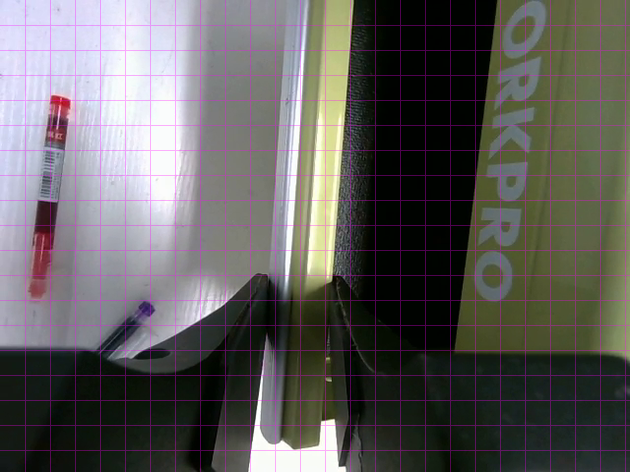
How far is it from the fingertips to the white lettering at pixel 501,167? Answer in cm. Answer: 8.5 cm
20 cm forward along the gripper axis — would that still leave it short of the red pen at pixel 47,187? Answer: nope
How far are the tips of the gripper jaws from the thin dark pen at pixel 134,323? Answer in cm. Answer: 14.4 cm
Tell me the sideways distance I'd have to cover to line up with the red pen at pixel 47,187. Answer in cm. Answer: 14.5 cm left
